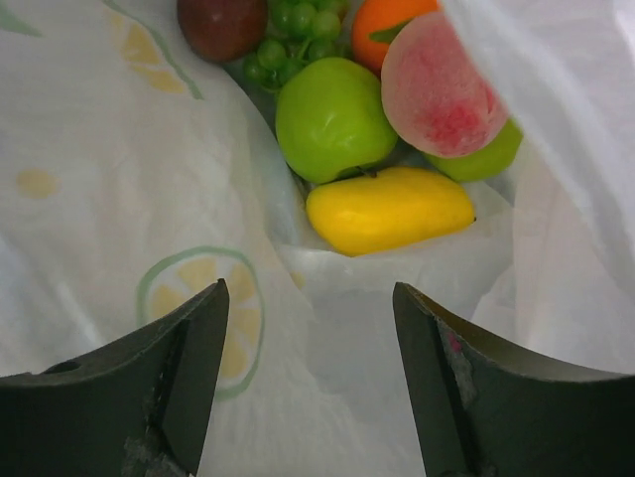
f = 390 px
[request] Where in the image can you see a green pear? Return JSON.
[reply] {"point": [492, 153]}
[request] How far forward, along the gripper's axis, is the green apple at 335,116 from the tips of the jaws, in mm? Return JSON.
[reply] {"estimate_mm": 125}
